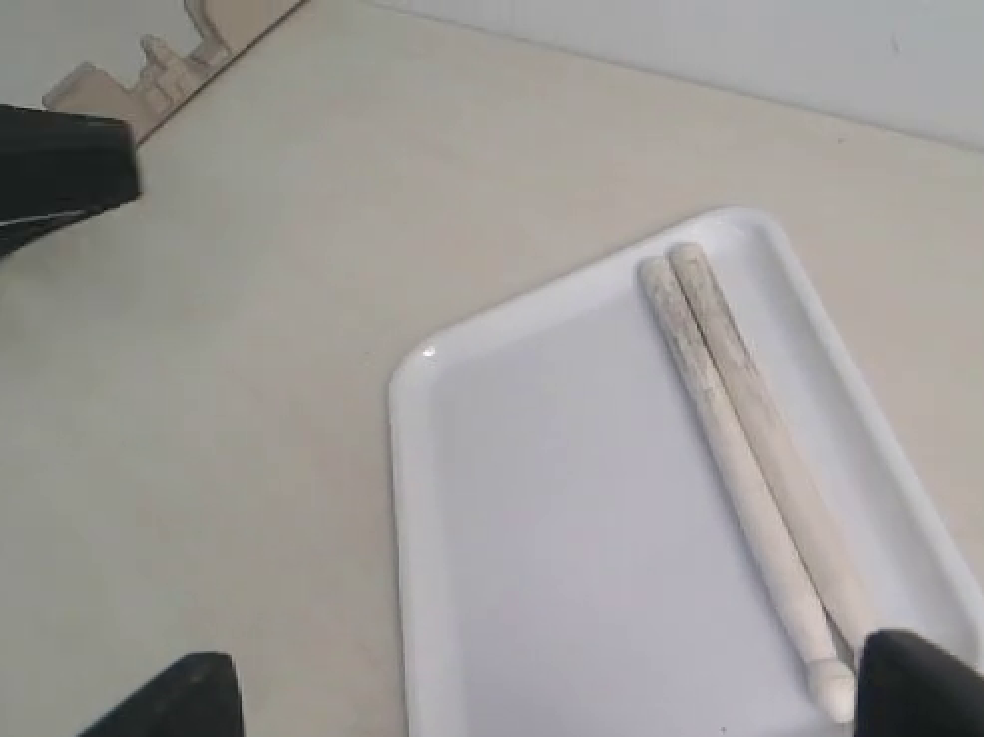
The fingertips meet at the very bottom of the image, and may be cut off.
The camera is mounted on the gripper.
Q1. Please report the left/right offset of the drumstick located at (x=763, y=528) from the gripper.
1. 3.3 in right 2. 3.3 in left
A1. 1.

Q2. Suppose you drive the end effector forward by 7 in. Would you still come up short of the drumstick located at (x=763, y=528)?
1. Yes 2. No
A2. 1.

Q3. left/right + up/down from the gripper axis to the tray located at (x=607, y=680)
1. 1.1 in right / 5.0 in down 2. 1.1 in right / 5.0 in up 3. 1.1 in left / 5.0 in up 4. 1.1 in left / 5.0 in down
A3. 1.

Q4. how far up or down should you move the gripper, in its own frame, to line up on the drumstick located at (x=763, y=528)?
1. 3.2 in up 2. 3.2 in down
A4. 2.

